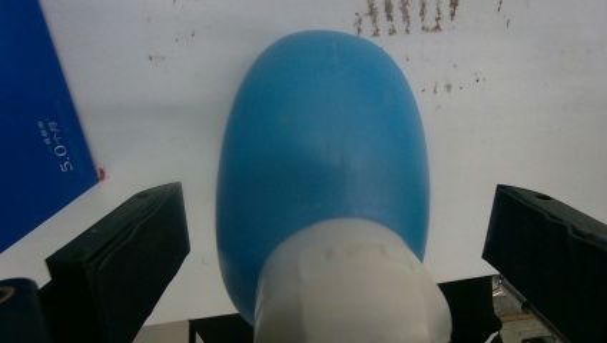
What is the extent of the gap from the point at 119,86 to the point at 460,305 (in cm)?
46.1

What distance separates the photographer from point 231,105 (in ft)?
0.709

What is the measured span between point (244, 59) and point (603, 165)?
0.315m

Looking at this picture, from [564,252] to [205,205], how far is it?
21.8 centimetres

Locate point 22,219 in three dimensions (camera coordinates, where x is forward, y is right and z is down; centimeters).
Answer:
(15.4, -14.1, 2.4)

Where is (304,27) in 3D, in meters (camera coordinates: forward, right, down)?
(0.204, 0.000, -0.095)

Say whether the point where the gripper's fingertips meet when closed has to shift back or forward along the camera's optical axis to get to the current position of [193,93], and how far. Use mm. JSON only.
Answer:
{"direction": "forward", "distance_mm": 97}

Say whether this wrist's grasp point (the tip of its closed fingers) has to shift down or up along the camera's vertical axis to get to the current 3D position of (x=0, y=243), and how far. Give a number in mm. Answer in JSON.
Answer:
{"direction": "down", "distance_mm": 26}

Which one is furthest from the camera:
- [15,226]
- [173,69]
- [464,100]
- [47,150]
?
[464,100]

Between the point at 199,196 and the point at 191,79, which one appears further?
the point at 199,196

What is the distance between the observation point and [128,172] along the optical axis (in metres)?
0.224

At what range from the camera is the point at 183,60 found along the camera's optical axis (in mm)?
203

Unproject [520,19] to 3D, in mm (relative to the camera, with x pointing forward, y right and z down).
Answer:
(218, 153, -108)

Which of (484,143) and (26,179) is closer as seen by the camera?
(26,179)

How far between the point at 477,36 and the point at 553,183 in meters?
0.152

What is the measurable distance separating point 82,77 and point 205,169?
9.7 cm

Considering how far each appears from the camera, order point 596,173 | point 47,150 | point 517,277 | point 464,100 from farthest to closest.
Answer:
point 596,173, point 464,100, point 47,150, point 517,277

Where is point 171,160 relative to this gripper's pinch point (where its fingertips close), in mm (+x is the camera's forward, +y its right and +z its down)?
(111, -106, -15)

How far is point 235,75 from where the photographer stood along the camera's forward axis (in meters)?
0.210

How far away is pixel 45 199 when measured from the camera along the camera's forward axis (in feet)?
0.558

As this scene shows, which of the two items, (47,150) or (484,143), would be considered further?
(484,143)

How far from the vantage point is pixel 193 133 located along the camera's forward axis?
0.722ft

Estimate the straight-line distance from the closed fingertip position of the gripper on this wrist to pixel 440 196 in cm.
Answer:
18.3

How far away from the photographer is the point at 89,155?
213 millimetres

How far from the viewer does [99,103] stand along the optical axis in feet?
0.675

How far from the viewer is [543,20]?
22.0 cm

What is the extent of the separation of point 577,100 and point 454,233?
0.470ft
